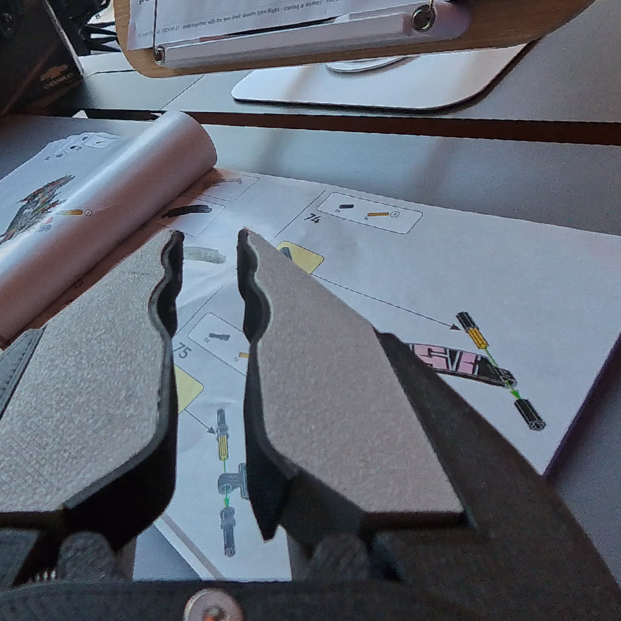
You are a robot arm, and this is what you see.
Query: how far away is the surface at (314, 48) from the camera in this shot
Measure in inches. A rough figure will do. Format: JSON
Result: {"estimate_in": 11}
Query: What's the distance to the surface at (609, 517) from the camera position, in inches? A rough figure will do. Format: JSON
Result: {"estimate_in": 6}
Query: For this image, determine the depth of the surface at (586, 356). Measure in inches. A rough figure will do. Format: JSON
Result: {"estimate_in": 8}
